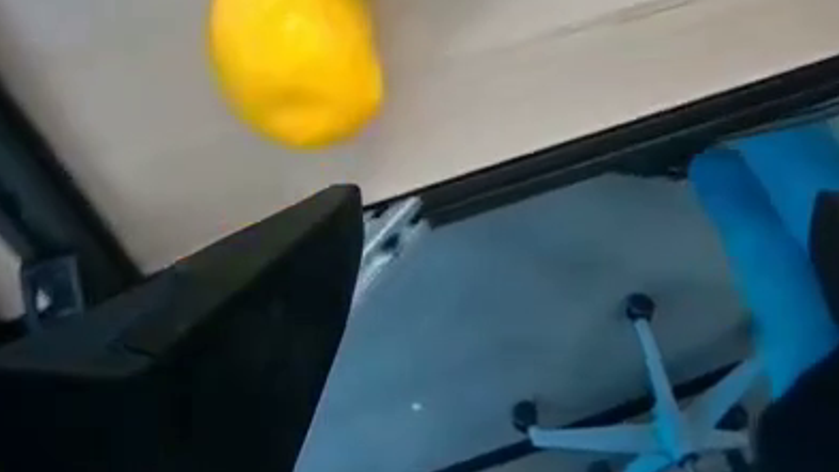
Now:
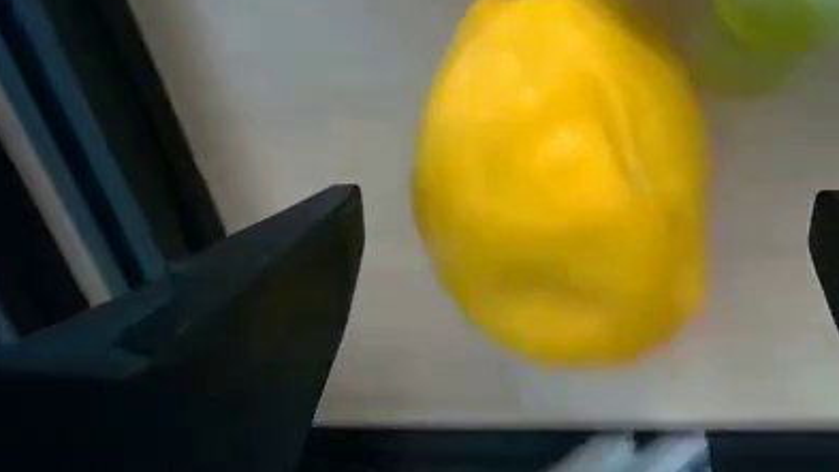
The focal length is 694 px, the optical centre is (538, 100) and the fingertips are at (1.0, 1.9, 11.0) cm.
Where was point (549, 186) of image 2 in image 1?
[292, 40]
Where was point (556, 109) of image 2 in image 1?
[284, 7]
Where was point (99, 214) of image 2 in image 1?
out of view
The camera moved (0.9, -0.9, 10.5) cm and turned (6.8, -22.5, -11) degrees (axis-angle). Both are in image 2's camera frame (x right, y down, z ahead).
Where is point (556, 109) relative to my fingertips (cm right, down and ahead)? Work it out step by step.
Same point in image 1: (284, 7)
Lens distortion: small
Without the rotation = (284, 7) rotated by (-6.8, 22.5, 11) degrees = (580, 75)
Parallax in y = 75 - 109 = -34 px
Pixels from centre = 75 - 100 = -25 px
Depth = (focal length * move down - pixels from centre * move ahead) / parallax = (694 * (-0.9) - (-25) * 10.5) / (-34) = (-624.6 - (-262.5)) / (-34) = -362.1 / (-34) = 10.7 cm
Right of the camera = (x - centre x) * depth / focal length = (556 - 538) * 10.7 / 694 = 0.3 cm
Down from the camera = (y - centre y) * depth / focal length = (109 - 100) * 10.7 / 694 = 0.1 cm
Offset = (right, down, depth) - fingertips = (0.3, 0.1, 10.7) - (1.0, 1.9, 11.0) = (-0.7, -1.8, -0.3) cm
Between the fingers? maybe
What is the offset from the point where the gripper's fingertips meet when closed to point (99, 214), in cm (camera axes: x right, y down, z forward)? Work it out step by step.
Same point in image 1: out of view, so can't triangulate
Estimated depth ≈ 16.0 cm
Right of the camera ≈ -10.3 cm
Down from the camera ≈ 2.7 cm
Offset = (right, down, depth) - fingertips = (-10.3, 2.7, 16.0) - (1.0, 1.9, 11.0) = (-11.3, 0.8, 5.0) cm
Between the fingers? no
